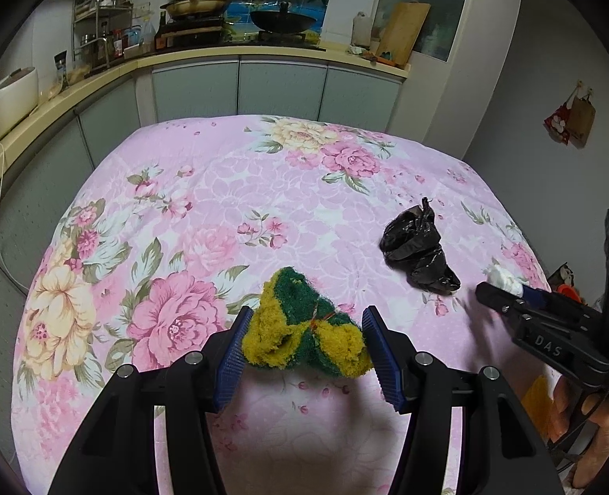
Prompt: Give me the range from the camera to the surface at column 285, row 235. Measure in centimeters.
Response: 20.3 cm

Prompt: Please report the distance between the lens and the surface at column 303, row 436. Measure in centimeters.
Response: 10.9 cm

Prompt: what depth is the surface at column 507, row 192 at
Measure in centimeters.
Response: 157.1 cm

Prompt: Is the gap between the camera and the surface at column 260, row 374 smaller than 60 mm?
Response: No

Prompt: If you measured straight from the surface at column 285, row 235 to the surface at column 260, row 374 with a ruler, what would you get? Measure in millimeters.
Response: 113 mm

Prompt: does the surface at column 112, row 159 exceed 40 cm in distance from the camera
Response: No

